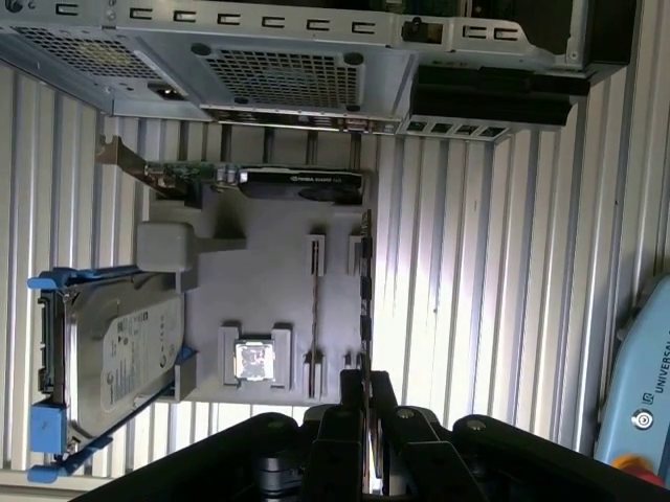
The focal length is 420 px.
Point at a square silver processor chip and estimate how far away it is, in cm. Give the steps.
Position in the image: (254, 356)
Endpoints: (254, 341), (254, 380)
Size in pixels = 380 - 341 = 39 px
Real size ≈ 3.5 cm
Depth = focal length × real size / size in pixels = 420 × 3.5 / 39 = 37.7 cm
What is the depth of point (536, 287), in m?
0.375
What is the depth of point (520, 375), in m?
0.379
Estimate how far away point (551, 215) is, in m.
0.371
